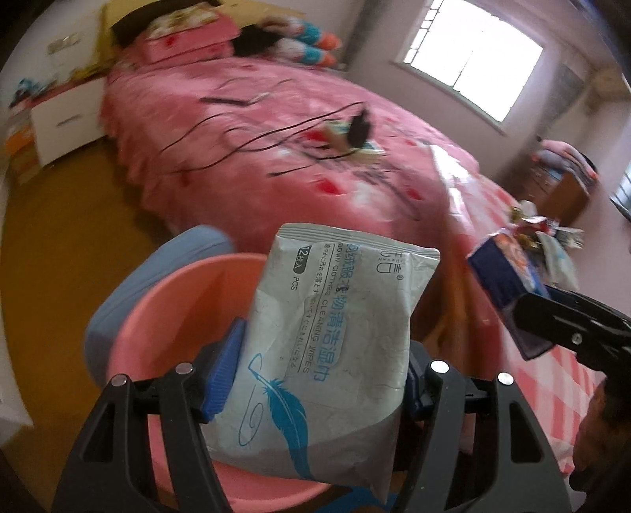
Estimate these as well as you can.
Identify the one closer to the camera: the spot at pixel (277, 346) or the pink cover at pixel (276, 130). spot at pixel (277, 346)
Find the depth of the blue round seat at pixel (158, 268). Use m. Leave out the unit. 0.207
Work out which of the pink plastic basin at pixel (178, 300) and the tissue pack at pixel (509, 276) is closer to the camera. tissue pack
Tell me how far into the scene the spot at pixel (413, 84) sits, measured from the camera. Use m. Leave out the unit. 2.027
Say the depth of the spot at pixel (174, 242). Use m. Leave out the unit. 0.233
Is the spot at pixel (318, 178) further away from the camera than the spot at pixel (440, 125)? Write 1 for yes and 0 for no. 0
